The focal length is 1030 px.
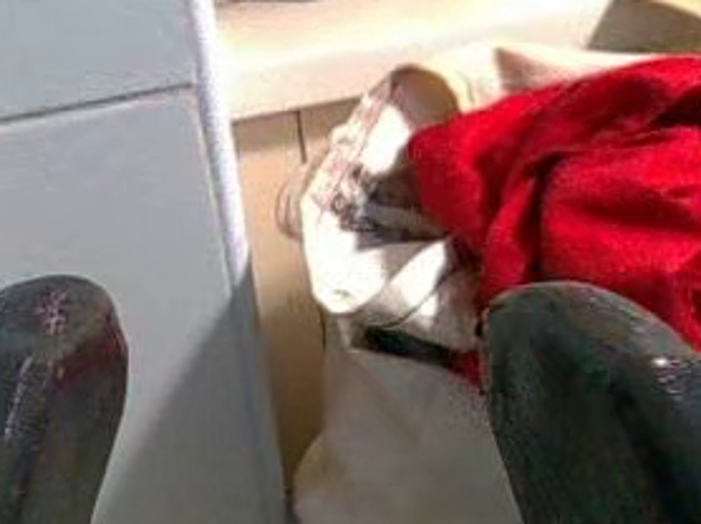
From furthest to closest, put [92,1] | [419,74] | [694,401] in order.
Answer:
[419,74] > [92,1] > [694,401]

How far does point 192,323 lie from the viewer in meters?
0.442

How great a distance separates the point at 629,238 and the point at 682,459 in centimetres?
29.1

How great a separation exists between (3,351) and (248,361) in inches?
15.04

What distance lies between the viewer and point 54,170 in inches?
15.52

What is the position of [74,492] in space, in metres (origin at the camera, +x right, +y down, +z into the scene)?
(-0.022, 0.019, 0.080)

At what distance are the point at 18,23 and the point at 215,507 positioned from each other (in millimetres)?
245

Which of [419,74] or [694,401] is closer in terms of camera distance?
[694,401]

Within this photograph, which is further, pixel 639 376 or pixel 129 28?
pixel 129 28

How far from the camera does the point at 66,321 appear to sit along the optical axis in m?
0.086

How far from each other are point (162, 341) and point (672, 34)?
40.3cm

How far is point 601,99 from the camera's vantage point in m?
0.417

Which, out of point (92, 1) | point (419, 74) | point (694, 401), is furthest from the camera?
point (419, 74)

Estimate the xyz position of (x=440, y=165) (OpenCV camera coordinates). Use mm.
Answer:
(36, -40, 430)

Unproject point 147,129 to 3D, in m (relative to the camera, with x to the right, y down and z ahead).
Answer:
(-0.081, -0.053, 0.400)

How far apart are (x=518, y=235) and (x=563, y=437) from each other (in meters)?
0.282

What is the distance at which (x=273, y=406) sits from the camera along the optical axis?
47.1 centimetres

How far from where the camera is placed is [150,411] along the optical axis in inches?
17.82

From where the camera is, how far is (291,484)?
0.489 metres

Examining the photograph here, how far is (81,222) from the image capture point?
0.407m

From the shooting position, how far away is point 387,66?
0.691 metres

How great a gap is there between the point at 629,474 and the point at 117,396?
0.050 metres

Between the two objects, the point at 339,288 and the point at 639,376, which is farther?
the point at 339,288
